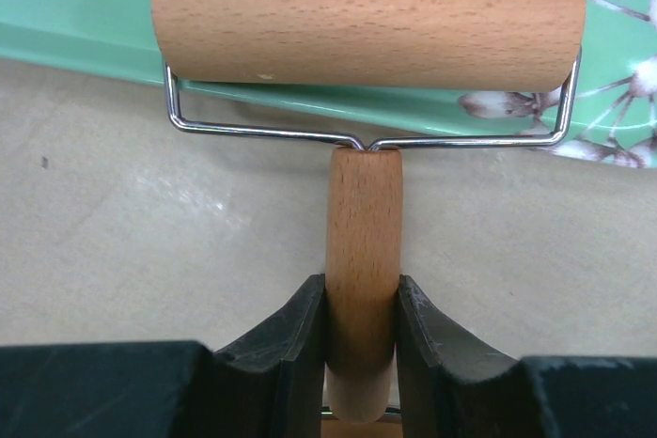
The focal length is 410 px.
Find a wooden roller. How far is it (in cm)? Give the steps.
Position in the image: (442, 38)
Endpoints: (157, 39), (580, 39)
Apparent span = 580 - 157 = 423 px
Actual span ≈ 10.4 cm
Distance from the camera = focal length · actual span / apparent span = 410 · 10.4 / 423 = 10.1 cm
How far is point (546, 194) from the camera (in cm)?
14.5
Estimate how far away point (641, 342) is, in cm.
15.7
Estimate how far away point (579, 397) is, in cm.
3.2
